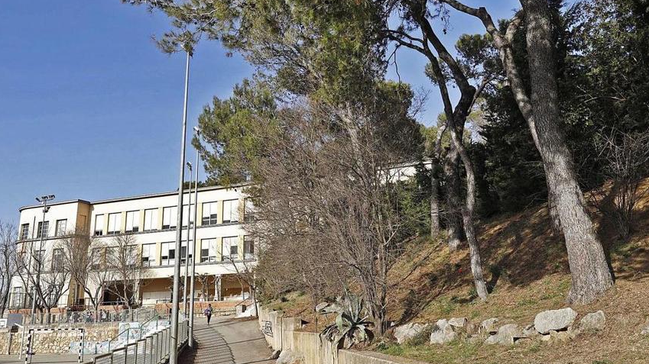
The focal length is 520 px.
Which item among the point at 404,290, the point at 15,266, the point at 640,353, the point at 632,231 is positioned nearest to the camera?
the point at 640,353

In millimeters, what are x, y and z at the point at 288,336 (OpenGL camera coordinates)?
(-1217, -5227, -17477)

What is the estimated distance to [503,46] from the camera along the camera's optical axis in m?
14.2

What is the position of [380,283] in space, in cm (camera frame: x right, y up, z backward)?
(137, -250, -1271)

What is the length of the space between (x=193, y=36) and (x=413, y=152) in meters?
7.80

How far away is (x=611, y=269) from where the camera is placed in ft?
36.9

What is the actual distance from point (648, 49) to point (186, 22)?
13.1 metres

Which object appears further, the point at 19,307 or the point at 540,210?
the point at 19,307

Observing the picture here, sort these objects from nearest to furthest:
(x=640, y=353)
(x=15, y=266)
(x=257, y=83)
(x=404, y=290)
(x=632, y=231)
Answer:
(x=640, y=353) < (x=632, y=231) < (x=404, y=290) < (x=257, y=83) < (x=15, y=266)

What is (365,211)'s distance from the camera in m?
13.3

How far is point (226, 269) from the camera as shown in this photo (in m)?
51.9

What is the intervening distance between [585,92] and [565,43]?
2.81 meters

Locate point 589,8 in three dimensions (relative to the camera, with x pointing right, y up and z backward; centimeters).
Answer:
(911, 599, -1776)

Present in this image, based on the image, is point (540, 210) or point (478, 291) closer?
point (478, 291)

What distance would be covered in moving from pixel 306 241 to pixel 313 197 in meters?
1.51

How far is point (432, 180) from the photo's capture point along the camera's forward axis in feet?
66.4

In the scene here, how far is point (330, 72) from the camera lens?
1442 centimetres

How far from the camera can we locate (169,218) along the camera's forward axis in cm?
5652

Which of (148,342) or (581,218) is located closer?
(581,218)

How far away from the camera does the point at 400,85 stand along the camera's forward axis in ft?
62.3

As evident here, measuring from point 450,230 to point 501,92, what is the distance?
20.3 ft

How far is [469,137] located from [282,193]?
895 inches

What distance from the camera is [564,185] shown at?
11529 mm
